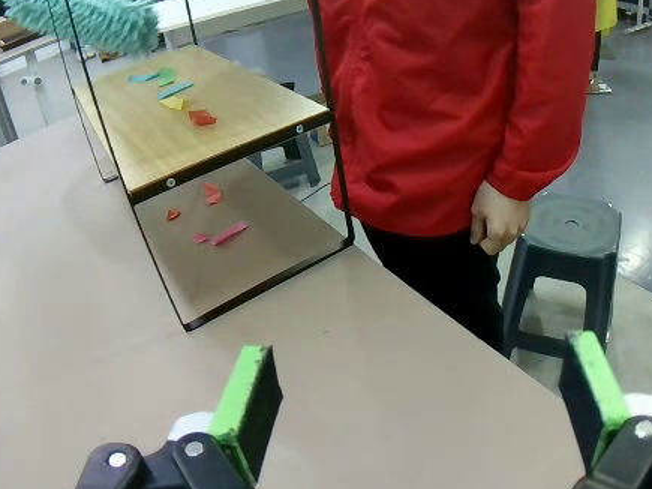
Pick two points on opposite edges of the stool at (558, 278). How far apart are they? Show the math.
Real size ~ 26.8 cm
Endpoints: (509, 272), (614, 285)
Size in pixels = sqrt((614 - 509)**2 + (285 - 272)**2) = 106 px
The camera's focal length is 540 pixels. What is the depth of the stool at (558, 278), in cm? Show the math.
Depth = focal length * real size / size in pixels = 540 * 26.8 / 106 = 136.5 cm
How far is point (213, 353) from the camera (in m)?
0.470
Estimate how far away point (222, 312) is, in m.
0.513
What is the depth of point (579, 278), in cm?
126.6
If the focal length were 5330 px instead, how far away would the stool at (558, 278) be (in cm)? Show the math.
Depth = focal length * real size / size in pixels = 5330 * 26.8 / 106 = 1347.6 cm
